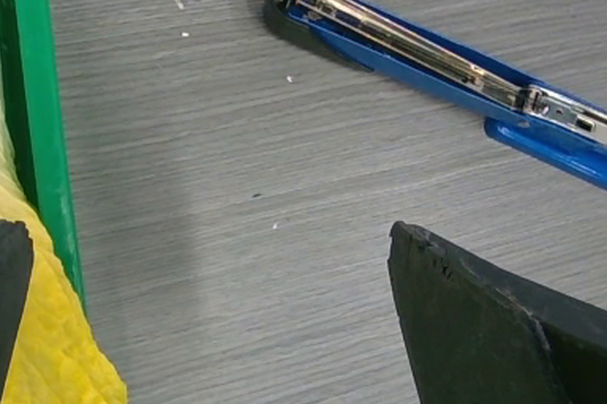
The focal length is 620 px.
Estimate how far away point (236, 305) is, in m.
0.29
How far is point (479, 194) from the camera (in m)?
0.33
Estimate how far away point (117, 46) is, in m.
0.29
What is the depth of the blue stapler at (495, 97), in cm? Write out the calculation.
True size ≈ 3.3 cm
Opposite edges: (483, 124), (510, 67)
Size in the image = √((510 − 483)² + (124 − 67)²) = 63 px
Distance = focal length × true size ÷ size in the image = 620 × 3.3 ÷ 63 = 32.5 cm
